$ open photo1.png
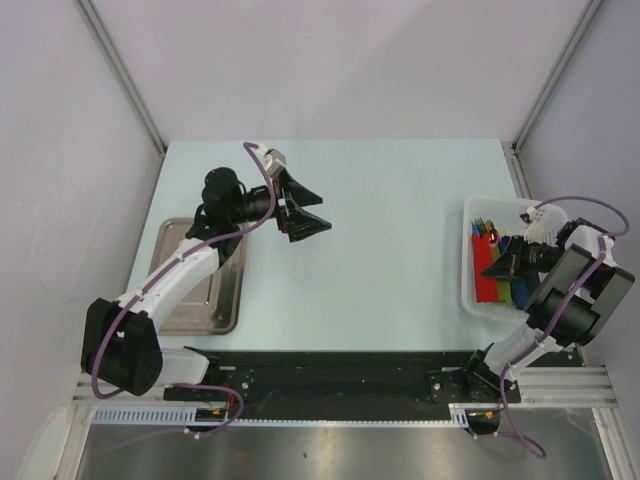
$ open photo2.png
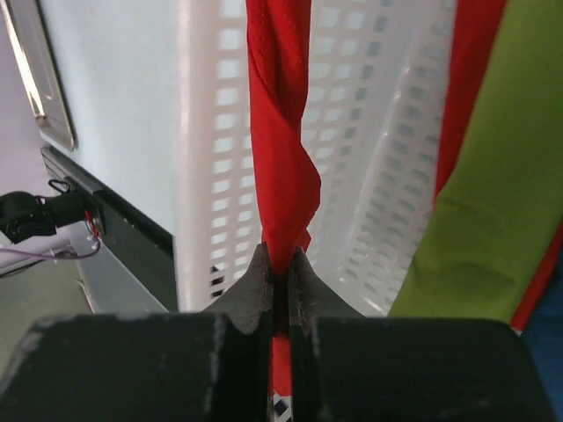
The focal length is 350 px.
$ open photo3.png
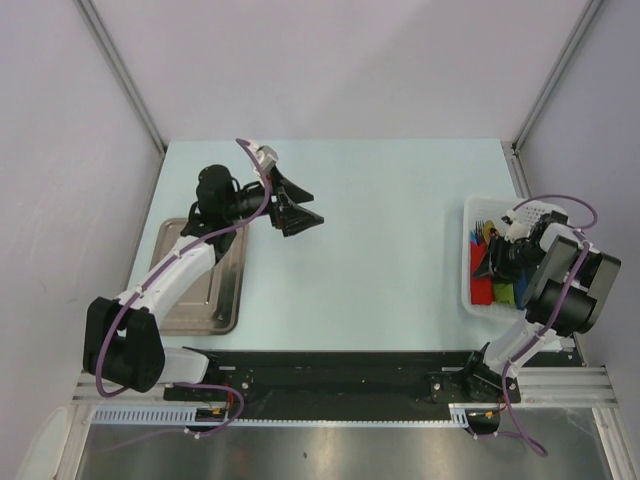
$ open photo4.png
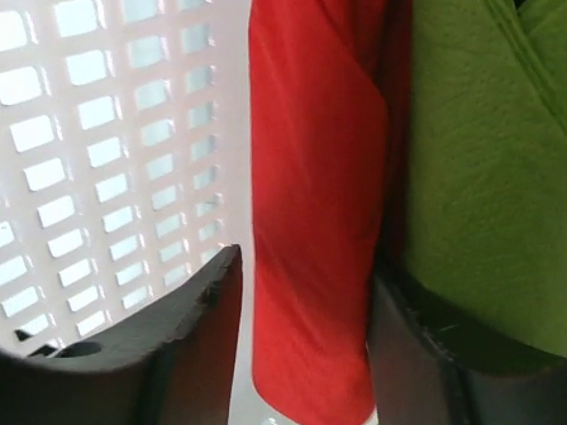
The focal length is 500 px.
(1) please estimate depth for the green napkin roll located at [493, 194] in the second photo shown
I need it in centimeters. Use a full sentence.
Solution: Seen from the camera, the green napkin roll located at [493, 194] in the second photo shown lies at a depth of 12.5cm.
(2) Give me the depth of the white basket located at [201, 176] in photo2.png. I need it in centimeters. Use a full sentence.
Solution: The white basket located at [201, 176] in photo2.png appears at a camera distance of 14.8cm.
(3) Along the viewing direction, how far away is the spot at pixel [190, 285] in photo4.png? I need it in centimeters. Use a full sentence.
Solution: The distance between the lens and the spot at pixel [190, 285] in photo4.png is 11.0cm.
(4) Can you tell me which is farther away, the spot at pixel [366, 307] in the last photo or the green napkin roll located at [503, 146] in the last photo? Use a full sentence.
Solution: Measured from the camera, the farther of the spot at pixel [366, 307] in the last photo and the green napkin roll located at [503, 146] in the last photo is the spot at pixel [366, 307] in the last photo.
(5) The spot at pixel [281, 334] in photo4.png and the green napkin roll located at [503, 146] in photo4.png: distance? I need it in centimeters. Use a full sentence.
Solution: The actual distance between the spot at pixel [281, 334] in photo4.png and the green napkin roll located at [503, 146] in photo4.png is close to 9.1cm.
